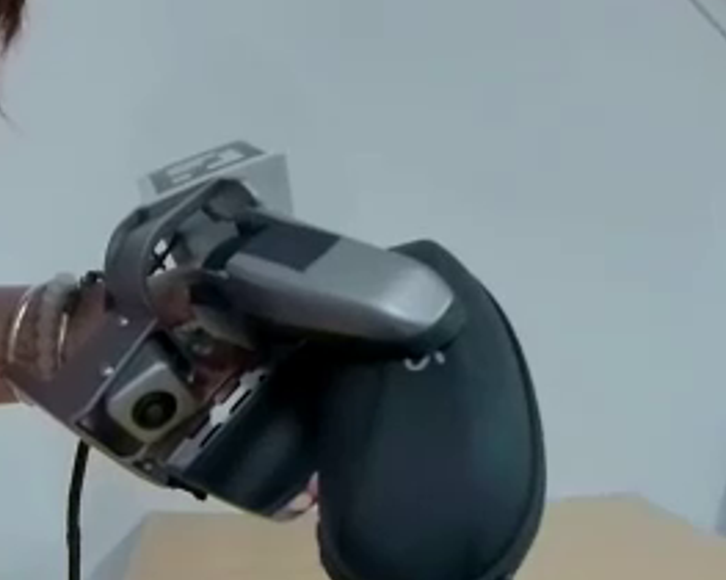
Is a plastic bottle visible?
nope

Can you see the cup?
nope

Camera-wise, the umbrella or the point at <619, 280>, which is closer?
can't see any umbrella

